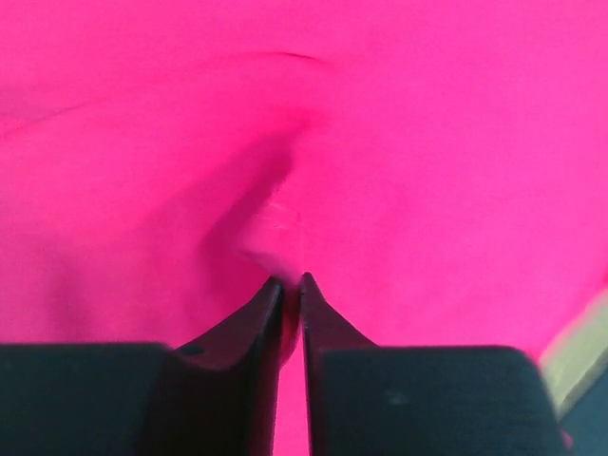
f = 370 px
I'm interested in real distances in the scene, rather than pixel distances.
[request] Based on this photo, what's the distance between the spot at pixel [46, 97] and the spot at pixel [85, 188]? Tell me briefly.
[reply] Somewhere around 0.037 metres.
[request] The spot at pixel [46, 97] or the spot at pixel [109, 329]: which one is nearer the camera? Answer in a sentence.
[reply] The spot at pixel [46, 97] is nearer.
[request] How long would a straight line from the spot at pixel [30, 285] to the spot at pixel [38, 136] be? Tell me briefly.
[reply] Looks like 0.063 metres.
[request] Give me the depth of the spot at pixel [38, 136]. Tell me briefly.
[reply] About 0.143 metres.
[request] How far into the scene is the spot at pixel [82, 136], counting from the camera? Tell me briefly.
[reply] Looks like 0.148 metres.
